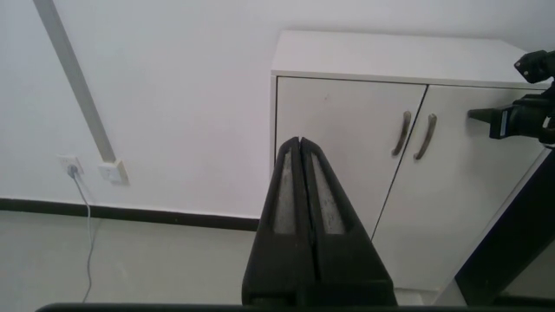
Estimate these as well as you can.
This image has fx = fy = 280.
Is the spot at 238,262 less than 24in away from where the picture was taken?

No

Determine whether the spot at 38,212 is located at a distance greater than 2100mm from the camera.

No

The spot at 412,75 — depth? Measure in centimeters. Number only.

49.4

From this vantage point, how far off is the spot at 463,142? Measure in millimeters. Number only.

560

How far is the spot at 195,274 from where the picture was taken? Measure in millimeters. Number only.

1065

